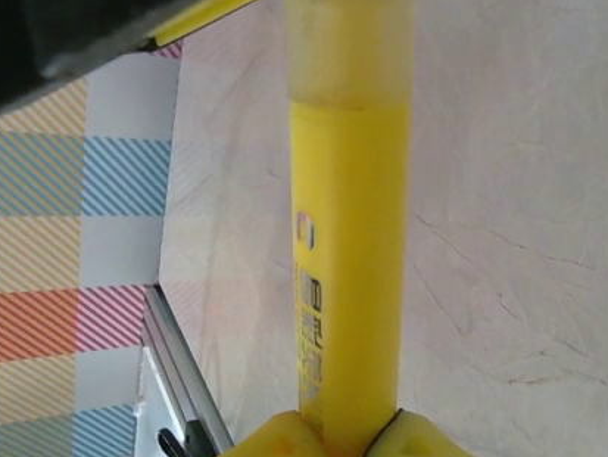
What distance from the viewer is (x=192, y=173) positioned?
0.526m

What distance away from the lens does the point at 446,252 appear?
22.5cm

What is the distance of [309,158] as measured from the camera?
6.7 cm

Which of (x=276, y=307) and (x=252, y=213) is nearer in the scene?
(x=276, y=307)

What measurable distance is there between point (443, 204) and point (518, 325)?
5.7cm

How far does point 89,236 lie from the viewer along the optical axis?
25.03 inches

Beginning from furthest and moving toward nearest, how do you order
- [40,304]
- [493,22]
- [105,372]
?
[105,372], [40,304], [493,22]

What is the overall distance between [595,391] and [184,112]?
45.6cm

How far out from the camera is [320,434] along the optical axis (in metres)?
0.082

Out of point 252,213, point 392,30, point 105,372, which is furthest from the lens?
point 105,372

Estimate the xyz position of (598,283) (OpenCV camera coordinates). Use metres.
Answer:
(0.088, 0.016, 0.166)

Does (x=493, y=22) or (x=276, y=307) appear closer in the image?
(x=493, y=22)

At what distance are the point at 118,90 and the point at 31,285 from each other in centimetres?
22.8

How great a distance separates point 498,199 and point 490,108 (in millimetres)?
33

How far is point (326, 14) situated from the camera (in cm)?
6.0

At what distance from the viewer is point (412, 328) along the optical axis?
245 mm

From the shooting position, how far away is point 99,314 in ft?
2.230

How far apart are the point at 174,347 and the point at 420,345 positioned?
0.402 metres

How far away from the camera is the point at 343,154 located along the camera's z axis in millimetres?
65

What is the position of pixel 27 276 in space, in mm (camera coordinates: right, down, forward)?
(-291, 51, 624)

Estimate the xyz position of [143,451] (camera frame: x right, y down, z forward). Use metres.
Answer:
(-0.193, 0.270, 0.705)

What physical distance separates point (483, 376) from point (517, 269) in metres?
0.044

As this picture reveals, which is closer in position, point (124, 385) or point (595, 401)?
point (595, 401)
